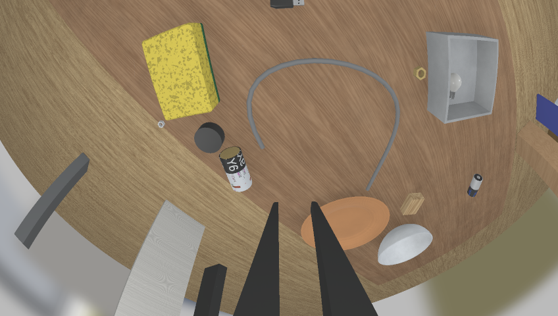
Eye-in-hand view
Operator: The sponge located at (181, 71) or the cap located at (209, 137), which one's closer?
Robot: sponge
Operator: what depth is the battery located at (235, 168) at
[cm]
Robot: 28.1
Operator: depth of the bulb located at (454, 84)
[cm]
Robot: 19.7
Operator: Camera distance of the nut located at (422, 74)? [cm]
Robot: 21.5
